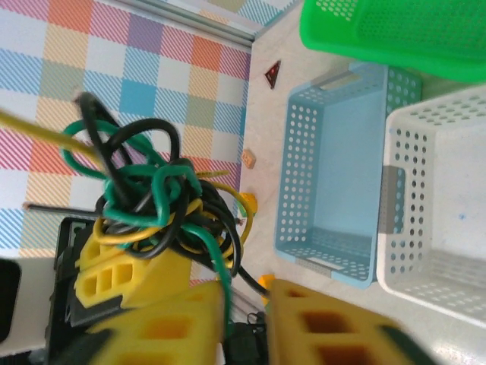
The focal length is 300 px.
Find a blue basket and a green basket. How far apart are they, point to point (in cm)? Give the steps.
Blue basket: pixel (338, 112), depth ≈ 53.4 cm
Green basket: pixel (436, 37), depth ≈ 39.1 cm
Gap across the image ≈ 10.5 cm
Depth gap = 53.4 - 39.1 = 14.3 cm
Straight-line distance = √(gap across the image² + depth gap²) = √(10.5² + 14.3²) = 17.7 cm
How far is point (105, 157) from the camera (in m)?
0.09
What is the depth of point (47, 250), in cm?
68.5
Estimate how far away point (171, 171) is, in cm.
9.3
